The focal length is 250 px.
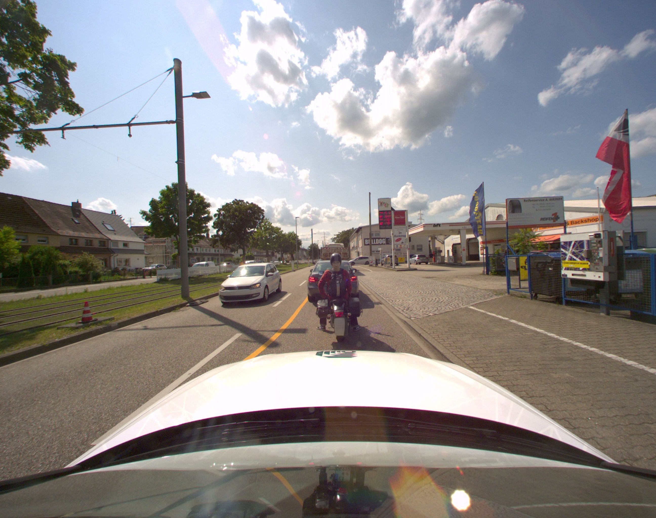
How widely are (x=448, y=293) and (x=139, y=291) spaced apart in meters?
17.1

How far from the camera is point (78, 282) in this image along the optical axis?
22798 mm

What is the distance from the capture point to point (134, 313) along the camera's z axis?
24.3 feet

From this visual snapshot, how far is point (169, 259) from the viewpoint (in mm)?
47939

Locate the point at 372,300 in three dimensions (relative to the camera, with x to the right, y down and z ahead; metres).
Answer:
(1.44, 1.54, 8.90)

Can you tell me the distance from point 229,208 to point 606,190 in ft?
135

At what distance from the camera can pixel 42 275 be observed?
23.0 metres

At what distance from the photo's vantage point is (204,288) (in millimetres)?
14846

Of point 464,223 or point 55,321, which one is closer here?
point 55,321

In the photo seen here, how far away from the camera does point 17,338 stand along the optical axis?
5.28 metres

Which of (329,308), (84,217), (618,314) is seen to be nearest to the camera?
(329,308)

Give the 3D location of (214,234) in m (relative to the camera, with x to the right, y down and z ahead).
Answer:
(-19.37, -3.72, 40.41)

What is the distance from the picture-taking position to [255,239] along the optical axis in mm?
46060

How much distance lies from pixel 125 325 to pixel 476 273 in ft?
62.9

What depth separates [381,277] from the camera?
1762cm

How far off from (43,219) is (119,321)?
38644mm

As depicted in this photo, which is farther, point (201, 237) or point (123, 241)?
point (123, 241)

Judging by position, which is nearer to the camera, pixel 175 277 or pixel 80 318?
pixel 80 318

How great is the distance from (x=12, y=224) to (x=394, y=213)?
135ft

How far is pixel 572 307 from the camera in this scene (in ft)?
20.2

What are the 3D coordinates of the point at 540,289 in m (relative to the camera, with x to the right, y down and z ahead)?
(5.96, 0.90, 7.04)

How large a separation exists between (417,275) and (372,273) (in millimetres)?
5417

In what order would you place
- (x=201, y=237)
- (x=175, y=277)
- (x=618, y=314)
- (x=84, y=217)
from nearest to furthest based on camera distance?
(x=618, y=314)
(x=175, y=277)
(x=201, y=237)
(x=84, y=217)
